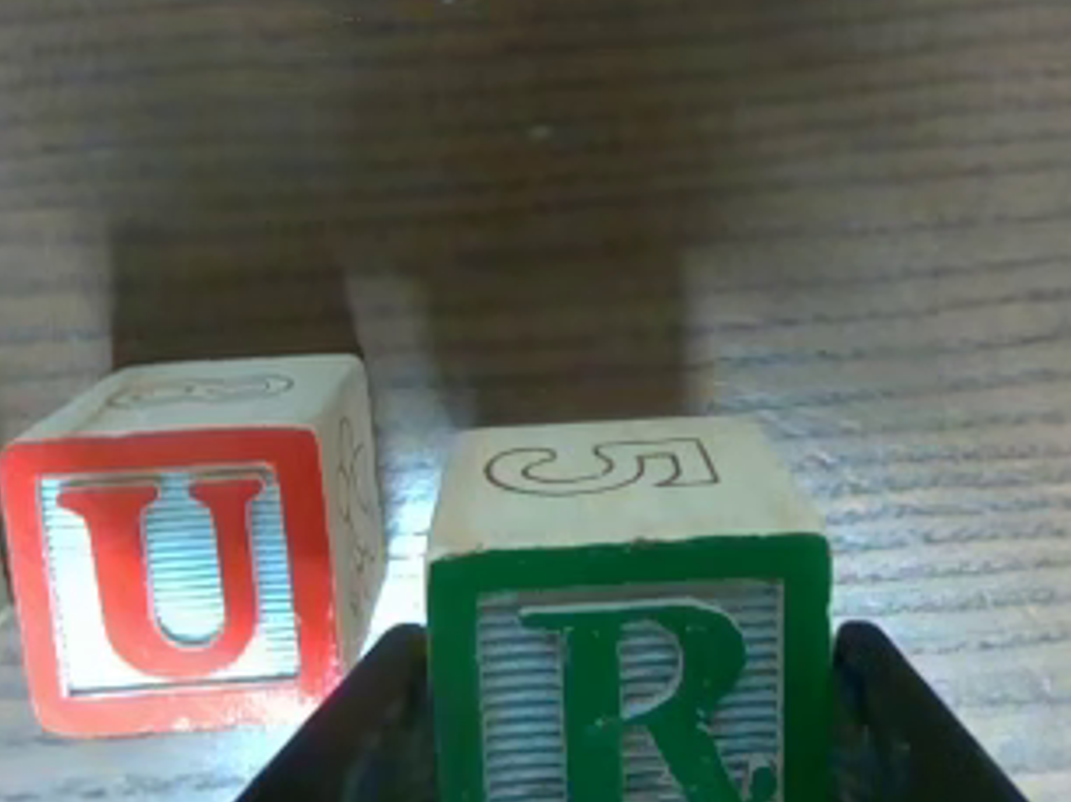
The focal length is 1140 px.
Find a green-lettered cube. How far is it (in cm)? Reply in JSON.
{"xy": [628, 541], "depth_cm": 8.1}
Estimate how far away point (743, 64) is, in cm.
13.3
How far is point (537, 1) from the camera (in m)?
0.130
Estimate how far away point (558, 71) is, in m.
0.132
